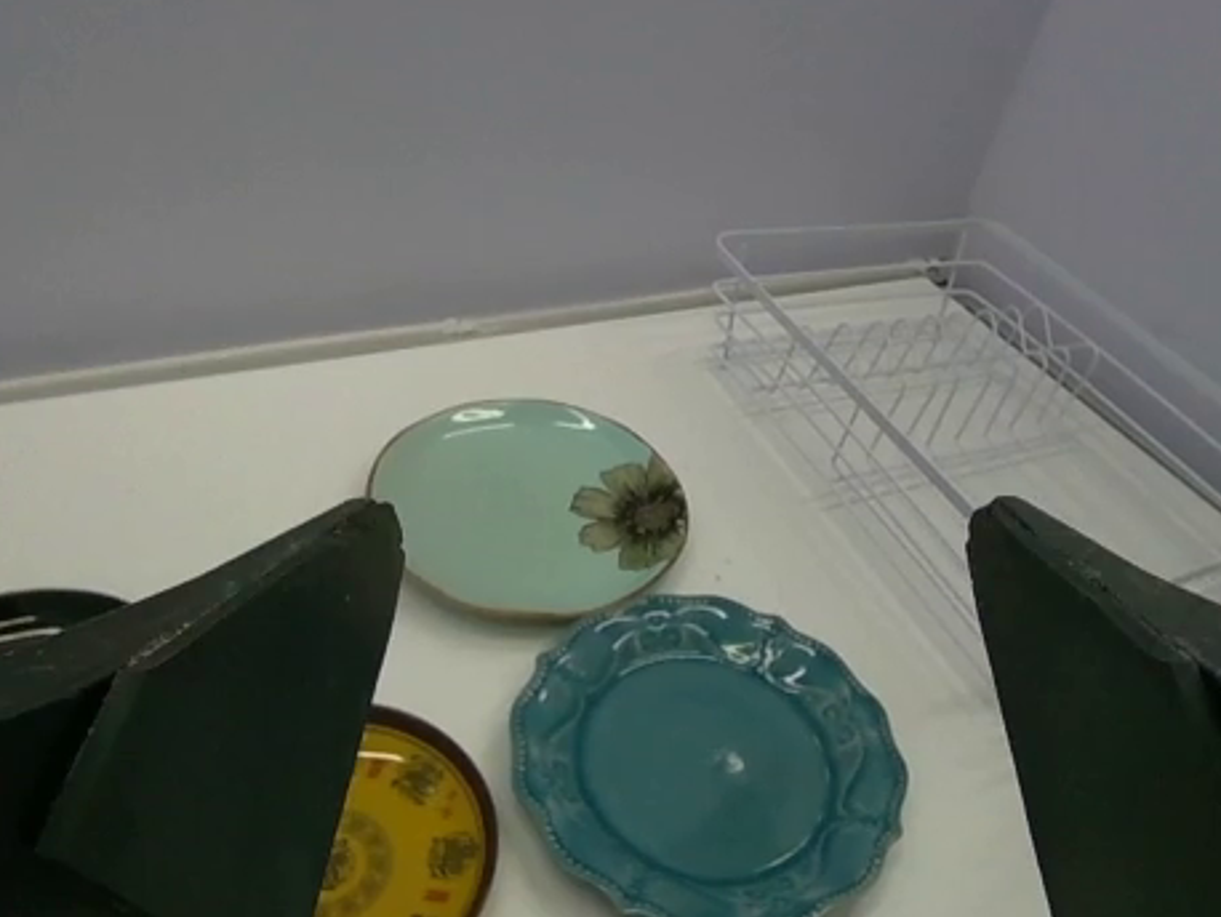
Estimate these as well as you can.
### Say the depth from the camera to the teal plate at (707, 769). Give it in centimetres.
That's 53.7 cm.

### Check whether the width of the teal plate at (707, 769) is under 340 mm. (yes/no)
yes

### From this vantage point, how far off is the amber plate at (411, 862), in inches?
The amber plate at (411, 862) sits about 18.3 in away.

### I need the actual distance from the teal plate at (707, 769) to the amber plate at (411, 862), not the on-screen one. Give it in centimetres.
Straight line: 15.1 cm.

